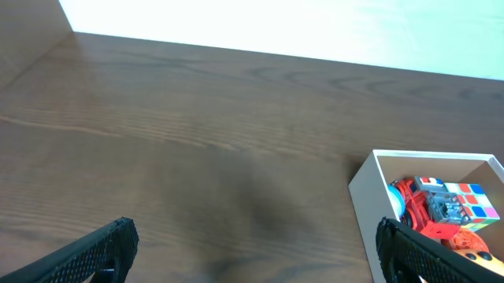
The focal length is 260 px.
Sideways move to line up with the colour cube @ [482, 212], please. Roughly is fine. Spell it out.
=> right thirty-one centimetres
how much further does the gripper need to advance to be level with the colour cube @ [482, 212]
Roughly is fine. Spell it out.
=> twenty centimetres
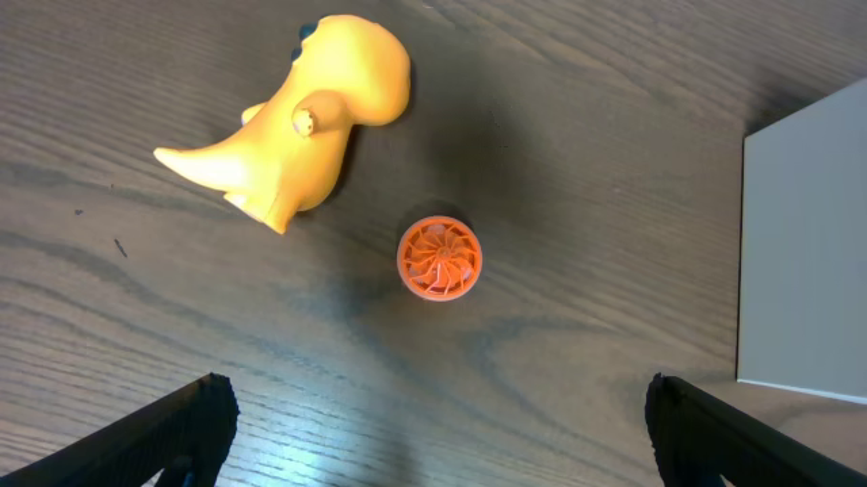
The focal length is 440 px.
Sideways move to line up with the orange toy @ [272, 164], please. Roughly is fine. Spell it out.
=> left eight centimetres
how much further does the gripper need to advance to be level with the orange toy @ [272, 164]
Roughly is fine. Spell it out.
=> fifteen centimetres
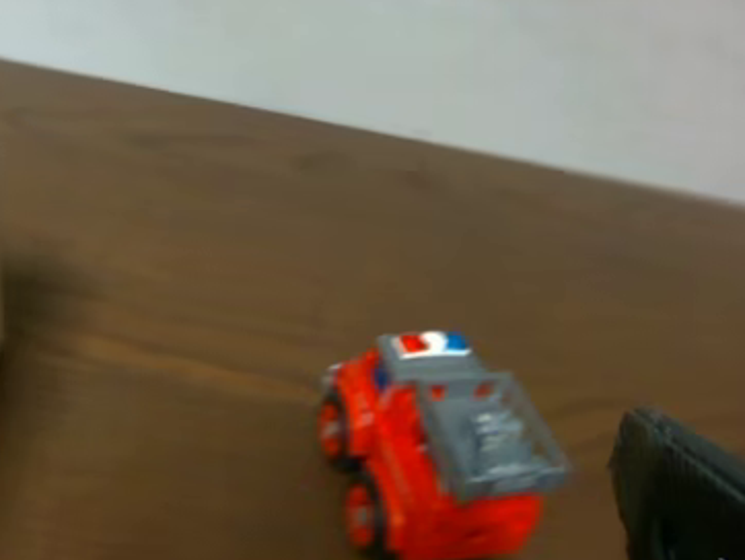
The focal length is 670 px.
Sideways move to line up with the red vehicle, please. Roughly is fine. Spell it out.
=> right five centimetres
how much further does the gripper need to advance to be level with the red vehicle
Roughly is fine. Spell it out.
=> eleven centimetres
